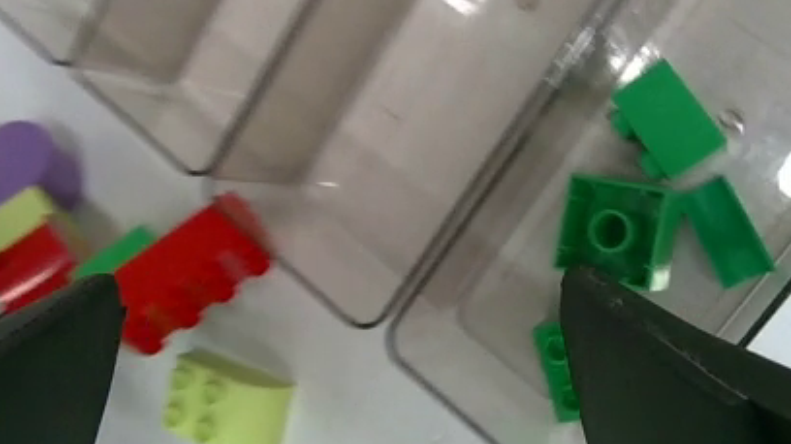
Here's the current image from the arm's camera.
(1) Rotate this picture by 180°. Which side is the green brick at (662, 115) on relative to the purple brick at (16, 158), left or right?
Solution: left
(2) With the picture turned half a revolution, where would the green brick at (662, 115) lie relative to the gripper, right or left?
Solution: left
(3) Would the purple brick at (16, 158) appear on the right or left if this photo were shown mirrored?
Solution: right
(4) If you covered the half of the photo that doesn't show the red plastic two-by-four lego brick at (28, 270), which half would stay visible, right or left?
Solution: left
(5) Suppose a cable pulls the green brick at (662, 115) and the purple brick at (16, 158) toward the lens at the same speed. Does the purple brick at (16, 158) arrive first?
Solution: no
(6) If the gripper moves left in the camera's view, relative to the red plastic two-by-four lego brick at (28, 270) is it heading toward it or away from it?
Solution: toward it
